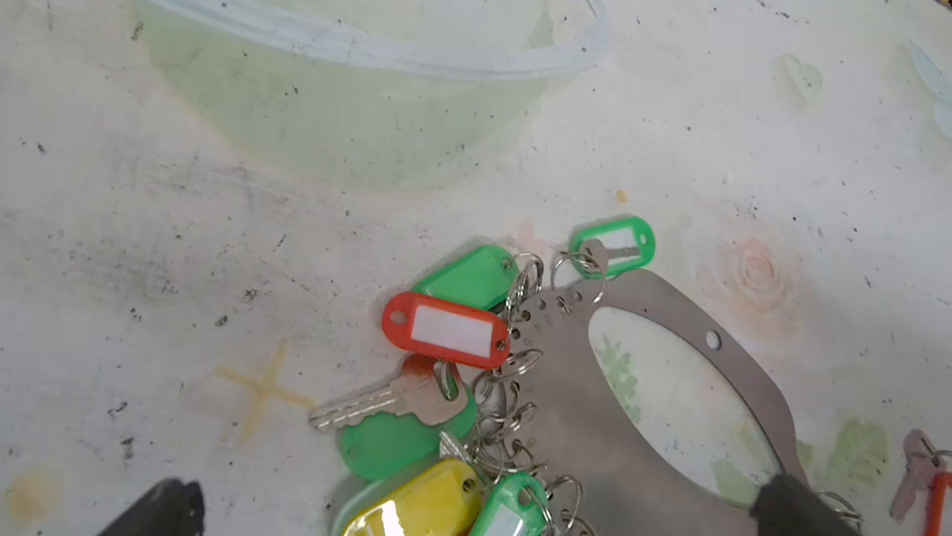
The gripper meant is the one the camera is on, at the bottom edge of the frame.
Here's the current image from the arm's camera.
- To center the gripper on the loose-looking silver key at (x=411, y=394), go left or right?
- From what I can see, left.
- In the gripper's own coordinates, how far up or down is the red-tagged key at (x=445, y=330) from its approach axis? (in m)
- Shift 0.053 m down.
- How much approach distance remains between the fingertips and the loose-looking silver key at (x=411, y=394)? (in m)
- About 0.091 m.
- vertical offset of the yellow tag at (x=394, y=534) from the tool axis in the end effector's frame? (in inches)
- Move 3.3 in down.
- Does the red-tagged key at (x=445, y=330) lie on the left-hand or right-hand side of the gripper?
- Confirmed: left.
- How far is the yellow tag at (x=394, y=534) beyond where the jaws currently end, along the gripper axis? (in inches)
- 2.2 in from the fingertips.
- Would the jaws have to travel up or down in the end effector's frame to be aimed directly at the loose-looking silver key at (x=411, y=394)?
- It's down.
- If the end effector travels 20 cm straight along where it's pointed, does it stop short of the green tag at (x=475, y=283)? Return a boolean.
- false
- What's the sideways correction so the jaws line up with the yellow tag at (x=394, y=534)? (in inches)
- 1.0 in to the left or so.
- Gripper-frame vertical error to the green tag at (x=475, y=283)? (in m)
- It's 0.048 m down in the gripper's frame.
